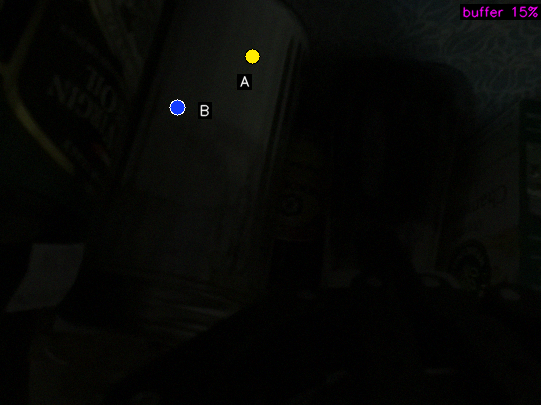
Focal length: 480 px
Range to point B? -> 174 millimetres
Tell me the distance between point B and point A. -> 35 millimetres
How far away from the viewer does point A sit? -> 183 millimetres
